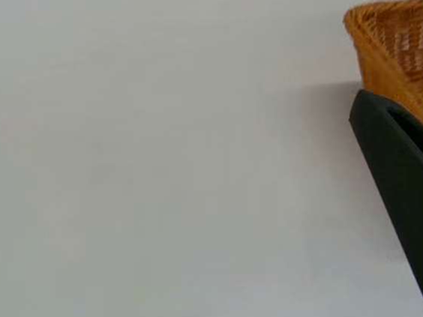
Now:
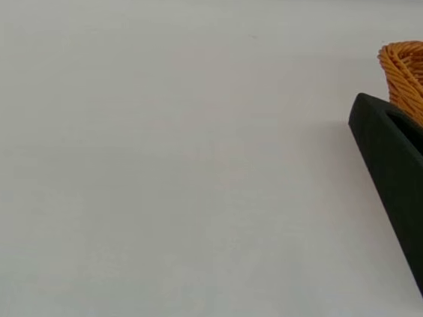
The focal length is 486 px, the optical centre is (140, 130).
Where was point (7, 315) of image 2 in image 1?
[17, 307]
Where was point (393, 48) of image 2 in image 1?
[357, 12]
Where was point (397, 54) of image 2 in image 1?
[361, 17]
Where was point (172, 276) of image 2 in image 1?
[165, 254]
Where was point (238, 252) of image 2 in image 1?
[223, 225]
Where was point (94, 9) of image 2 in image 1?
out of view
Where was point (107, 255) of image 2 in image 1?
[103, 241]
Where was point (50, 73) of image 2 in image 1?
[31, 68]
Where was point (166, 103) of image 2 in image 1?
[146, 85]
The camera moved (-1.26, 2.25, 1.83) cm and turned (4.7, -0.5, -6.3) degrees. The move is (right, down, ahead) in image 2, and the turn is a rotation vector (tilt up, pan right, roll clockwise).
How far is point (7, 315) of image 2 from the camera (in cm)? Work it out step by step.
Same point in image 1: (17, 307)
Lens distortion: small
Without the rotation = (17, 307) rotated by (-4.7, 0.5, 6.3) degrees = (-4, 338)
Shift in y = 338 − 315 = 23 px
Pixels from centre = 338 − 130 = 208 px
Depth = (focal length × move down − pixels from centre × move ahead) / shift = (486 × 2.25 − 208 × 1.83) / 23 = (1093.5 − 380.64) / 23 = 712.86 / 23 = 31.0 cm
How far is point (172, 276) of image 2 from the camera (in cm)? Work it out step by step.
Same point in image 1: (165, 254)
Lens distortion: small
Without the rotation = (165, 254) rotated by (-4.7, 0.5, 6.3) degrees = (154, 300)
Shift in y = 300 − 276 = 24 px
Pixels from centre = 300 − 130 = 170 px
Depth = (focal length × move down − pixels from centre × move ahead) / shift = (486 × 2.25 − 170 × 1.83) / 24 = (1093.5 − 311.1) / 24 = 782.4 / 24 = 32.6 cm
